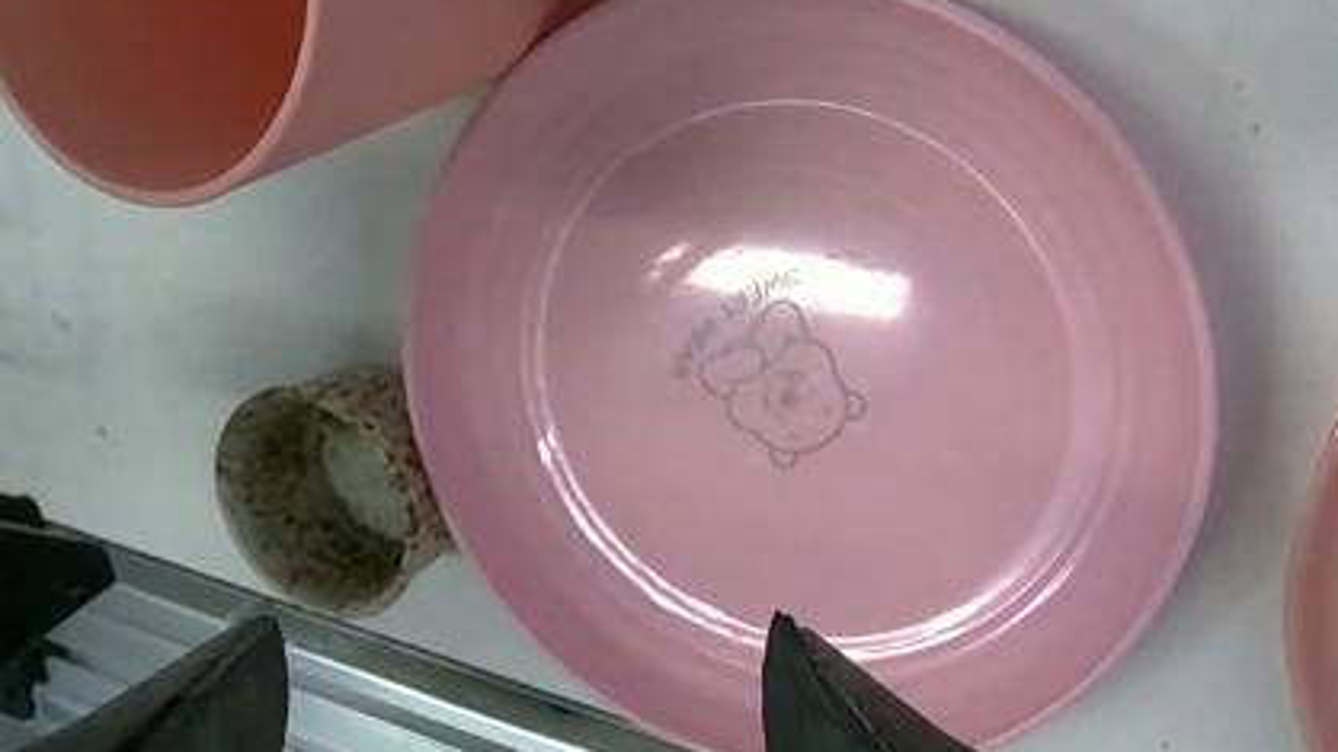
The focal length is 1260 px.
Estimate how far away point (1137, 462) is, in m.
0.276
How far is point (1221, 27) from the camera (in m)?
0.251
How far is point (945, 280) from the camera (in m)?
0.290
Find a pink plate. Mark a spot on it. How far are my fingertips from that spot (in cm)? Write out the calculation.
Where the fingertips would meet: at (516, 652), depth: about 14.9 cm
Pink plate: at (805, 312), depth: about 31.0 cm
Forward = object depth - fingertip depth = 31.0 - 14.9 = 16.1 cm
Right of the fingertips: about 6.5 cm
Down from the fingertips: about -6.4 cm
Distance = sqrt(forward^2 + right^2 + down^2) = sqrt(16.1^2 + 6.5^2 + (-6.4)^2) = 18.5 cm
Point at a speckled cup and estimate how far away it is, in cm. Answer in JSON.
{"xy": [328, 504], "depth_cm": 40.6}
